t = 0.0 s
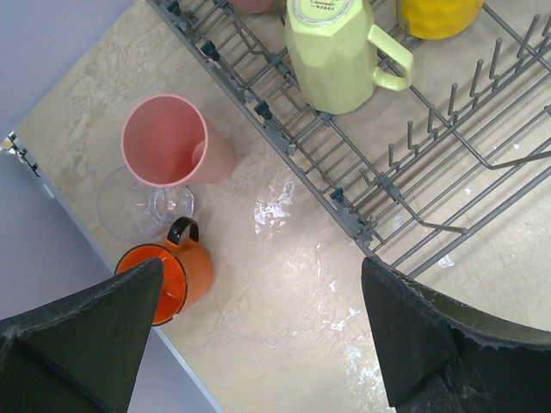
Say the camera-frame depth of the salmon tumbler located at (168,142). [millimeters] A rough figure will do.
373 mm.

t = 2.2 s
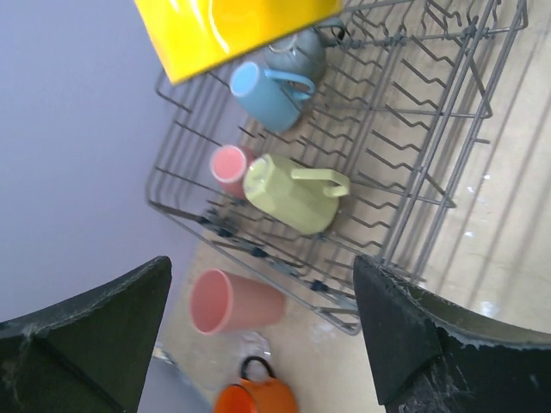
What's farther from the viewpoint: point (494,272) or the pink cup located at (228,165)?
The pink cup located at (228,165).

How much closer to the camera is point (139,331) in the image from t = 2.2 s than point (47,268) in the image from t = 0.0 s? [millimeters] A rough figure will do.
306 mm.

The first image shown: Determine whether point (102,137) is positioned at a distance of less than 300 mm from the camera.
Nope.

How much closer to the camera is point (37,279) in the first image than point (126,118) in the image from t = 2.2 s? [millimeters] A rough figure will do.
141 mm.

